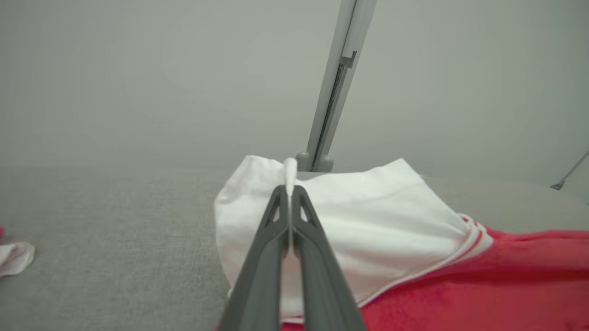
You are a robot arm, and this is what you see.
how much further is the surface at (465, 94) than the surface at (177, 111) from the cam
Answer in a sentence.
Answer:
The depth offset of the surface at (465, 94) relative to the surface at (177, 111) is 78 millimeters.
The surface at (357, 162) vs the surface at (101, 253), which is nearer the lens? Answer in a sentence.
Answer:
Of the surface at (357, 162) and the surface at (101, 253), the lower depth value goes to the surface at (101, 253).
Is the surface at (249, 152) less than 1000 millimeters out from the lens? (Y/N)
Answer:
Y.
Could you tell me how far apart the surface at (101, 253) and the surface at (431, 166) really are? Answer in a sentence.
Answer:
The Euclidean distance from the surface at (101, 253) to the surface at (431, 166) measures 818 millimeters.
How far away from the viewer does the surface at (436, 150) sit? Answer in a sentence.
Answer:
In this image, the depth of the surface at (436, 150) is roughly 688 millimeters.
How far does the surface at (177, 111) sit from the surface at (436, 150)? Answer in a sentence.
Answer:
The distance separating the surface at (436, 150) and the surface at (177, 111) is roughly 731 millimeters.
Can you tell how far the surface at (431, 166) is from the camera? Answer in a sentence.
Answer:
Relative to the camera, the surface at (431, 166) sits at a depth of 722 millimeters.
